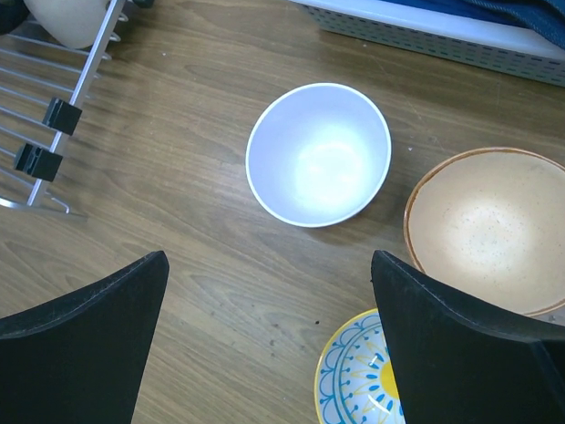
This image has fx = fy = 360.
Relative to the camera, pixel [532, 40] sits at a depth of 200 mm.
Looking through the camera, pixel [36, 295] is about 439 mm away.
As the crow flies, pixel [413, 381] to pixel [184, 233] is 315 mm.
